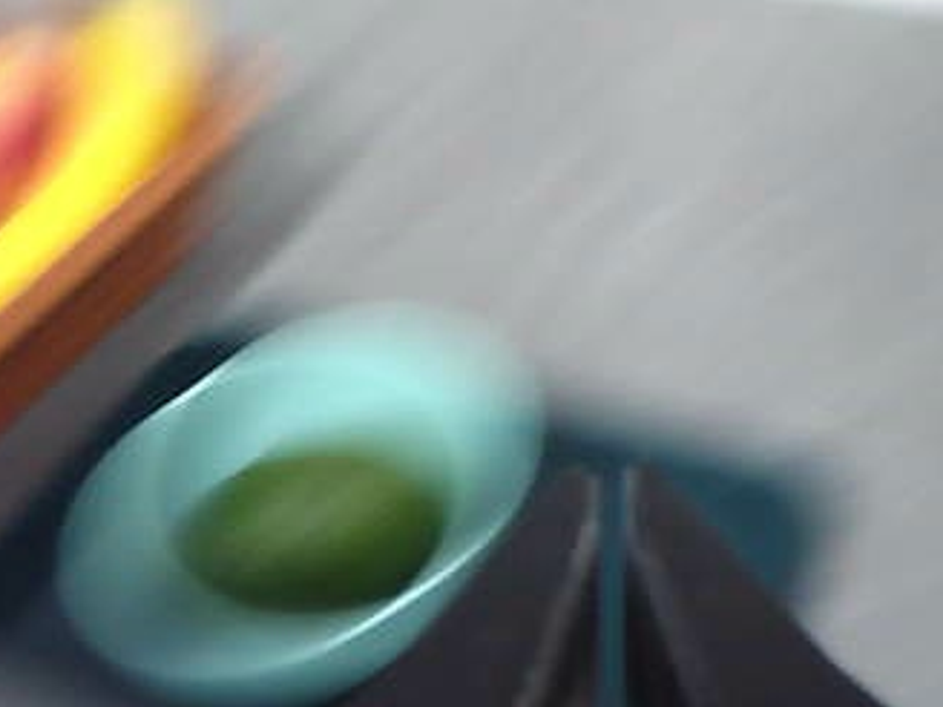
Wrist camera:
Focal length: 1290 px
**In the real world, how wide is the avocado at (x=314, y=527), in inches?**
1.8 in.

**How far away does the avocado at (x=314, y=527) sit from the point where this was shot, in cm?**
38.9 cm.

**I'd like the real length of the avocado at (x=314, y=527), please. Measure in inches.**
3.2 in.

